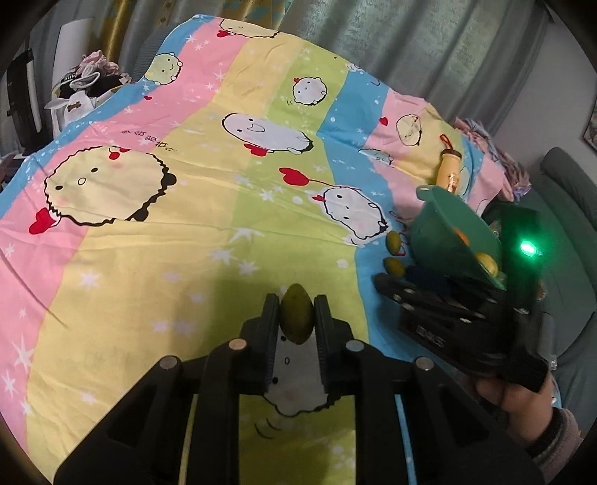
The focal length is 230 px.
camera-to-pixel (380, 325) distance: 181 mm
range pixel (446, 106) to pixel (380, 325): 1281 mm
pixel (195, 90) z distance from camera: 363 mm
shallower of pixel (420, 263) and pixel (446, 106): pixel (420, 263)
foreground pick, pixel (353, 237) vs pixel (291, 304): pixel (291, 304)
